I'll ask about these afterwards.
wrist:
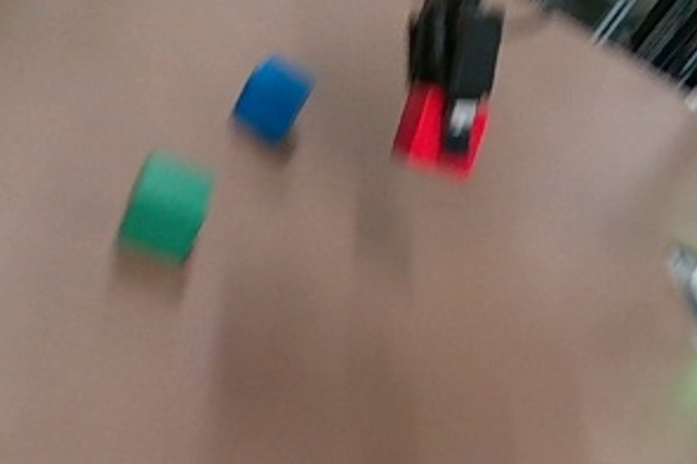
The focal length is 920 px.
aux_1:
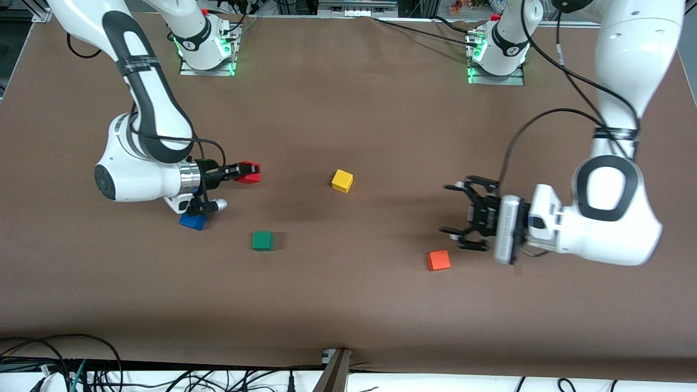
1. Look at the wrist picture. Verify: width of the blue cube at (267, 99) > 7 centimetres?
no
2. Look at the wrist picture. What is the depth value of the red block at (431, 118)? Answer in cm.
65.3
